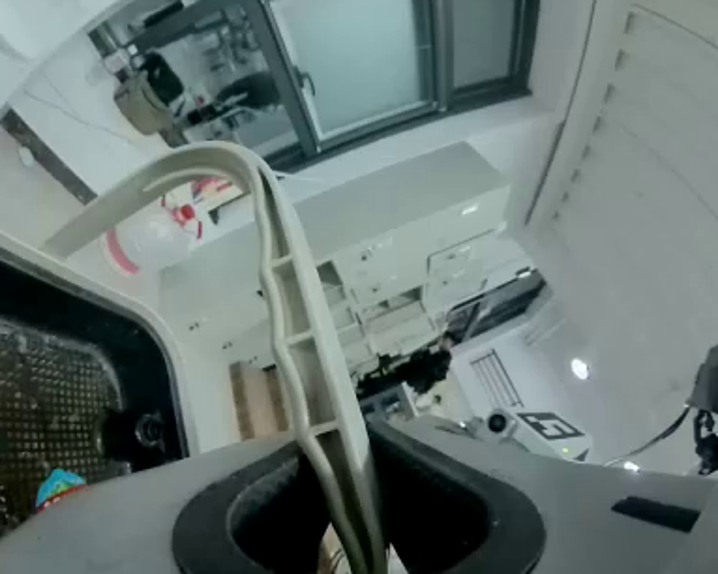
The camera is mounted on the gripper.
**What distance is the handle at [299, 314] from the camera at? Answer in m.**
0.093 m

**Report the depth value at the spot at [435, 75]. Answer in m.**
1.264 m

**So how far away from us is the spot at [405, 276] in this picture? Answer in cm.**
147.9 cm

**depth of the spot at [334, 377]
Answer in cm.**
8.5 cm

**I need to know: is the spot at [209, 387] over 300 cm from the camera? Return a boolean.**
false

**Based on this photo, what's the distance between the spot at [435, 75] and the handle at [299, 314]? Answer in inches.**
65.9 in

